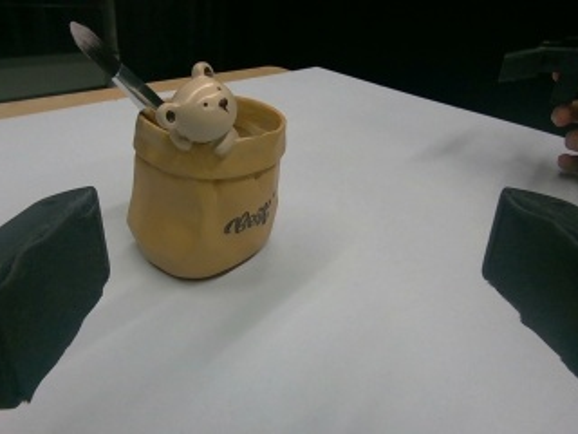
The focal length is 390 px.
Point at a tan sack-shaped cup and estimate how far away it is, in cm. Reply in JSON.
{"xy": [205, 194], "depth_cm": 18.2}
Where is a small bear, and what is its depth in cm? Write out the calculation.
Location: (199, 113)
Edge pixels: (177, 147), (227, 89)
Size in pixels = √((227 − 177)² + (147 − 89)²) = 77 px
Real size ≈ 3.2 cm
Depth = focal length × real size / size in pixels = 390 × 3.2 / 77 = 16.2 cm
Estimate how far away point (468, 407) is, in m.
0.17
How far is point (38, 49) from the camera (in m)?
1.67
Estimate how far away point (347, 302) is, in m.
0.21
